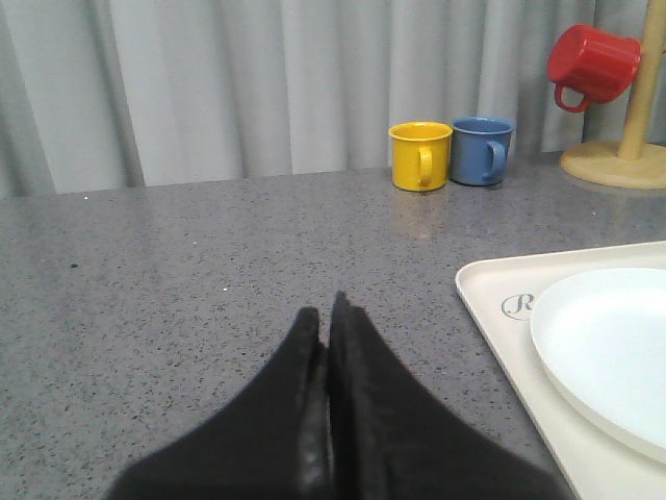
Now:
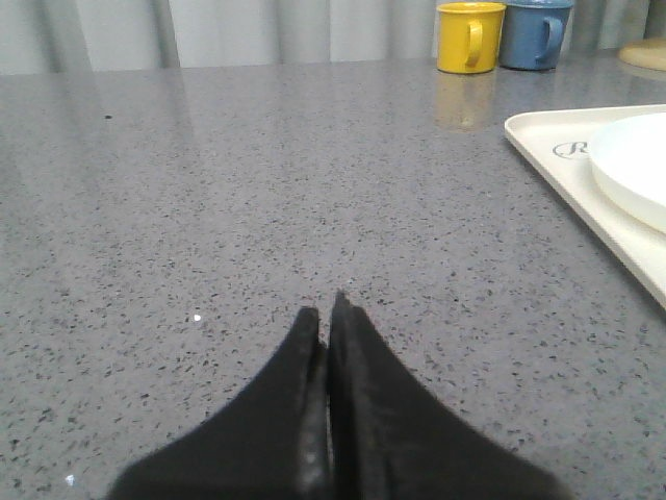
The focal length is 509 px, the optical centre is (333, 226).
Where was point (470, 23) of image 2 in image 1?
[420, 150]
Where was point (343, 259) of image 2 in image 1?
hidden
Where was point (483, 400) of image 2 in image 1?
out of view
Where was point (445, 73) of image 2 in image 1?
[401, 190]
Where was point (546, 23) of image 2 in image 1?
[490, 147]
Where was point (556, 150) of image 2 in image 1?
[503, 306]
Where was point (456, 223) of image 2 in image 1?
hidden
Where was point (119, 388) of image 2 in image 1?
out of view
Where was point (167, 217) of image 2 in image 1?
[135, 420]
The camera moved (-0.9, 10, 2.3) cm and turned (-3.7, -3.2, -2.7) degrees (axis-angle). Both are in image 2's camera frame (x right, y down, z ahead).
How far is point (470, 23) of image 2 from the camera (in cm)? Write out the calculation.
Same point in image 1: (420, 150)
Lens distortion: small
With the camera's turn undone = (420, 150) rotated by (3.7, 3.2, 2.7) degrees = (455, 120)
Parallax in y = 120 - 23 = 97 px
Pixels from centre = 120 - 226 = -106 px
Depth = (focal length * move down - pixels from centre * move ahead) / parallax = (509 * 10 - (-106) * 2.3) / 97 = (5090 - (-243.8)) / 97 = 5333.8 / 97 = 55.0 cm
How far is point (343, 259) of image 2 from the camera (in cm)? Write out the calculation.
Same point in image 1: hidden, so can't triangulate
Depth by eye ~ 26.1 cm
